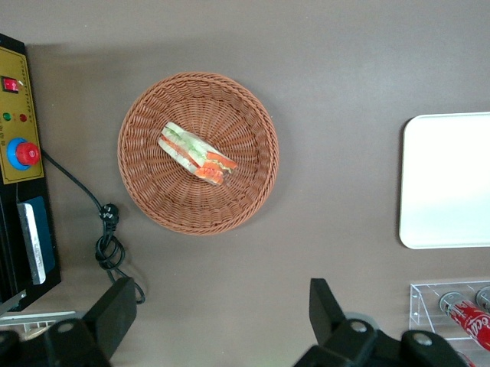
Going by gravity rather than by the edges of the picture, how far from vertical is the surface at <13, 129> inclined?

approx. 4°

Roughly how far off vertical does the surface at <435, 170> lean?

approx. 90°

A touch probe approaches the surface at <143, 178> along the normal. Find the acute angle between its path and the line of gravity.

approx. 54°

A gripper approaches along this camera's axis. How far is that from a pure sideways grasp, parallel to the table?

approx. 81°

